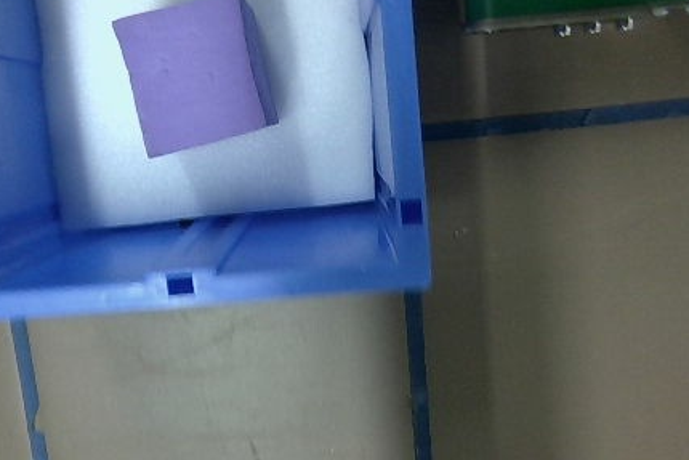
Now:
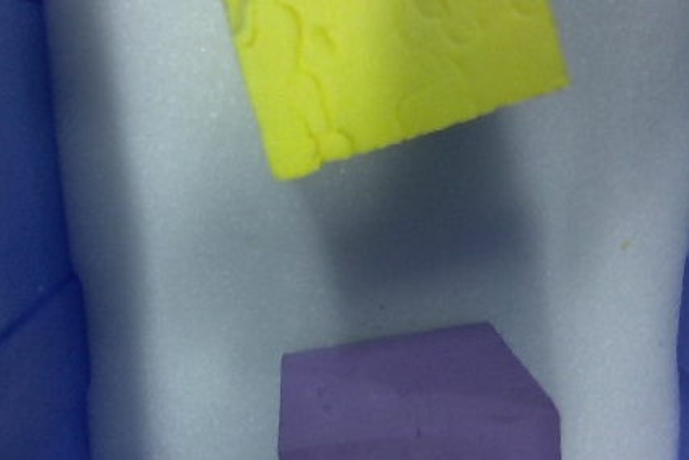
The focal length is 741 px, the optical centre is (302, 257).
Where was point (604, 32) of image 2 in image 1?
out of view
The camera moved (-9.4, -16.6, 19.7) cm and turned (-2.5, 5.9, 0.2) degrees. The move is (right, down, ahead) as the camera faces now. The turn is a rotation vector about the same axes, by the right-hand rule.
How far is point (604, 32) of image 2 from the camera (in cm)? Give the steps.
Same point in image 1: out of view, so can't triangulate
Depth ≈ 16.0 cm
